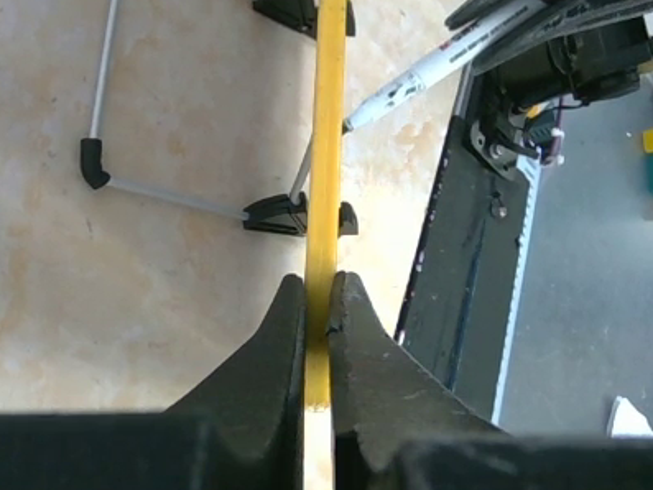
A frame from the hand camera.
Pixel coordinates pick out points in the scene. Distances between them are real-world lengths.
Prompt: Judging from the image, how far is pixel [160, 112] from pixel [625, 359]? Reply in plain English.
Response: approx 57.3 cm

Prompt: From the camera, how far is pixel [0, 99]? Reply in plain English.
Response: Roughly 33.1 cm from the viewpoint.

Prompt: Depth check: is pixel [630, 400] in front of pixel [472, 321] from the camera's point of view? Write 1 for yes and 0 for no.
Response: 0

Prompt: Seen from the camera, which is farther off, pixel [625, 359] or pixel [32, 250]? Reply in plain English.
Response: Pixel [625, 359] is the more distant one.

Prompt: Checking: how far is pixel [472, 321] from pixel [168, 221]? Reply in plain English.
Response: It comes to 28.0 cm.

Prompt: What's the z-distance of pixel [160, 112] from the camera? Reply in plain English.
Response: It's roughly 39.3 cm from the lens.

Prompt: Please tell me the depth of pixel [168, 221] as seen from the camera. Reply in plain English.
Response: It's 38.8 cm away.

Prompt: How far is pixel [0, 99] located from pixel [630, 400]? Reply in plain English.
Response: My estimate is 66.2 cm.

